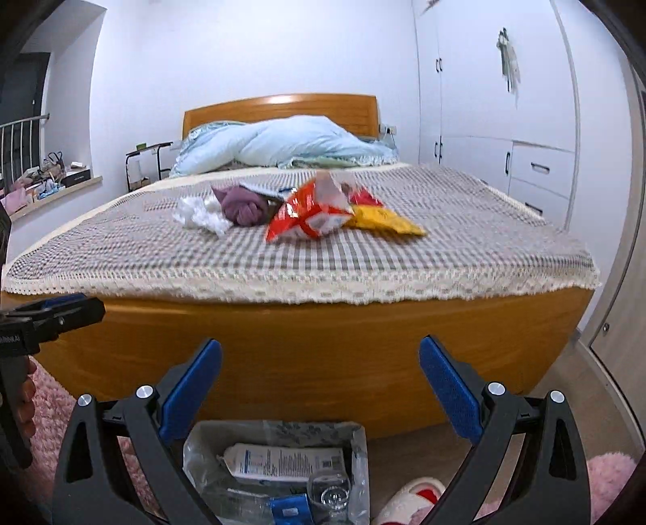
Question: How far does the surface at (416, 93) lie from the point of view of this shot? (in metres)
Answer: 1.802 metres

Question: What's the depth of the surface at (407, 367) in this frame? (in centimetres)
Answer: 28.7 centimetres

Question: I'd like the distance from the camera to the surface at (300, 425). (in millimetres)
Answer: 328 millimetres

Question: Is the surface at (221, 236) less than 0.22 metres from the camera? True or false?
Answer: false

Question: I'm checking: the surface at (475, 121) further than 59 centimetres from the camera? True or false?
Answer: true

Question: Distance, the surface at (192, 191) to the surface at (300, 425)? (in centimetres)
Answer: 77.5 centimetres

